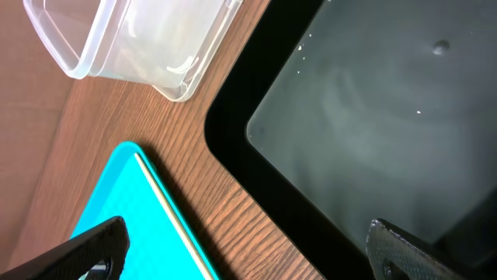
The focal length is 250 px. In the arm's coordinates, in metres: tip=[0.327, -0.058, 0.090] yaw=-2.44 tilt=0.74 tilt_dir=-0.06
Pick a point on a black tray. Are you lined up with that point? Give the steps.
Black tray: pixel (373, 117)
Going straight down, the gripper lands at: (324, 195)
Gap right in the picture ≈ 0.032 m
Gap up in the picture ≈ 0.053 m
Picture right, in the arm's axes = (cos(yaw), sin(yaw)) = (cos(-2.44), sin(-2.44)) = (-0.764, -0.645)
Picture up, in the arm's axes = (-sin(yaw), cos(yaw)) = (0.645, -0.764)
Move = gap right × picture right + gap up × picture up = 0.032 × (-0.764, -0.645) + 0.053 × (0.645, -0.764) = (0.010, -0.061) m
Goal = tip + move = (0.327, -0.058) + (0.010, -0.061) = (0.337, -0.119) m
Length of the move = √(0.010² + (-0.061)²) = 0.062 m
Lined up (within 0.02 m)? 0.062 ≥ 0.02, so no
